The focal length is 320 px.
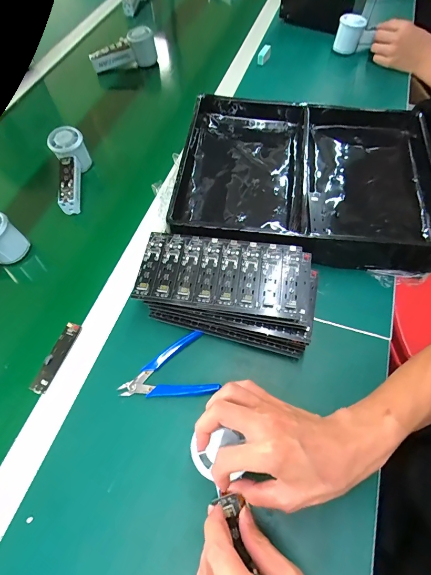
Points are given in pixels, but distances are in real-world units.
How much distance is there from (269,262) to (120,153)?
65.2 centimetres

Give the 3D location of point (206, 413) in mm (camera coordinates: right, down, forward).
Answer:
(-8, 111, 279)

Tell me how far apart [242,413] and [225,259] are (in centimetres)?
19.1

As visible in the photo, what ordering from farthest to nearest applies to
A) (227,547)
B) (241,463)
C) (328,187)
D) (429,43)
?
(429,43) > (328,187) > (241,463) > (227,547)

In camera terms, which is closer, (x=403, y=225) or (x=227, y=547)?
(x=227, y=547)

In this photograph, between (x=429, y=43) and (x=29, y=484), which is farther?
(x=429, y=43)

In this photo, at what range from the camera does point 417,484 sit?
37.8 centimetres

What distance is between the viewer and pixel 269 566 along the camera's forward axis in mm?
240

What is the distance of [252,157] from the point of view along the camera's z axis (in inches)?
20.61

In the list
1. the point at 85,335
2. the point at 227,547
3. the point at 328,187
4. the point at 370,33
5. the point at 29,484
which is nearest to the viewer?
the point at 227,547

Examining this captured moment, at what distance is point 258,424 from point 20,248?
1.452 ft

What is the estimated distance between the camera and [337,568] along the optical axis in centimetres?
30.9

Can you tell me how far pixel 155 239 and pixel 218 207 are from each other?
0.418ft

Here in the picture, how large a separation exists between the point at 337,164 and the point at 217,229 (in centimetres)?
24.2

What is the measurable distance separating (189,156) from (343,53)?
544 millimetres

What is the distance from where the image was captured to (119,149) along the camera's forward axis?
0.85m

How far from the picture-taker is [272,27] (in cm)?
83.7

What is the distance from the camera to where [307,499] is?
25.4 cm

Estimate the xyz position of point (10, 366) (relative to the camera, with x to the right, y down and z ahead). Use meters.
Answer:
(-0.414, 0.158, 0.643)

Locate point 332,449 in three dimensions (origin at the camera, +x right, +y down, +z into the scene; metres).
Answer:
(0.097, 0.133, 0.262)

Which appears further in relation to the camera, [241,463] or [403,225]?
[403,225]

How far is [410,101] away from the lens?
0.80 meters

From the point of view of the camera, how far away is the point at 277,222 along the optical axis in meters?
0.46
